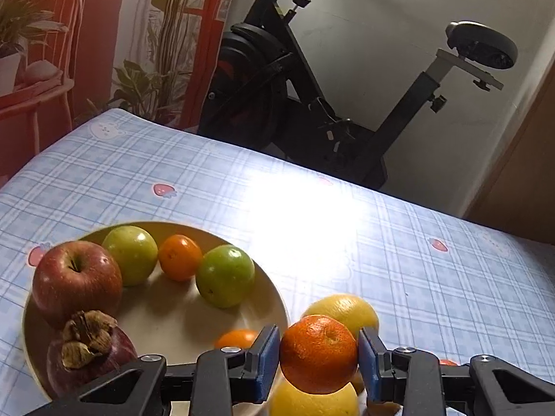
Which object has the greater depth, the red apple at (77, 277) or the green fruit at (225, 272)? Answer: The green fruit.
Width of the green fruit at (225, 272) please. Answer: 4.3 cm.
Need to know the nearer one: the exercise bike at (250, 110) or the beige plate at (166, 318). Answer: The beige plate.
